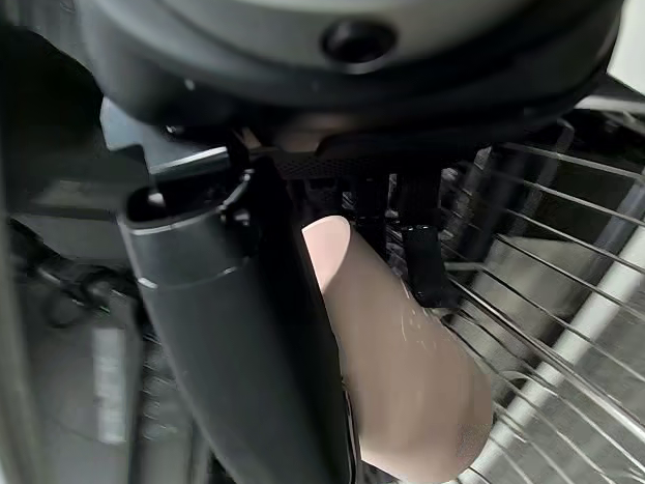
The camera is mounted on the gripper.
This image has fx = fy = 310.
* **camera depth of point column 33, row 461 (centimetres):** 19.3
* **depth of point column 357, row 287 (centimetres):** 10.5
* **point column 127, row 20 or point column 339, row 390 farther away:** point column 339, row 390
* **est. distance point column 127, row 20 to point column 33, row 461 (centimetres):** 27.6
* **depth at point column 42, row 62 (centimetres):** 15.0
* **point column 265, row 410 depth from viewpoint (centimetres):** 6.8
